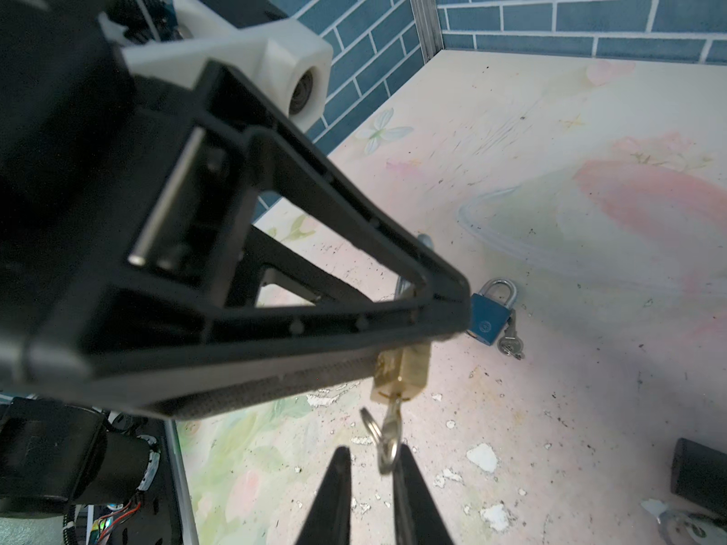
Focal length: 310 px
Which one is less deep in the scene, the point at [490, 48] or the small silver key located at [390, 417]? the small silver key located at [390, 417]
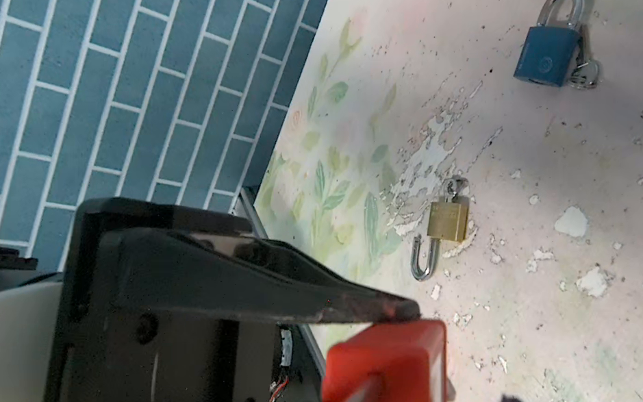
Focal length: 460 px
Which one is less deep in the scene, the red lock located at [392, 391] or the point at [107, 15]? the red lock located at [392, 391]
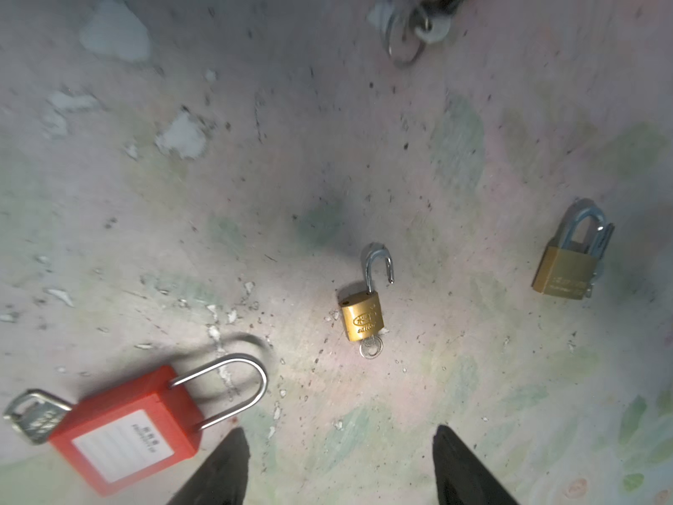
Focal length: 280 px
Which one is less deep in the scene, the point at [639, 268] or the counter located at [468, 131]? the counter located at [468, 131]
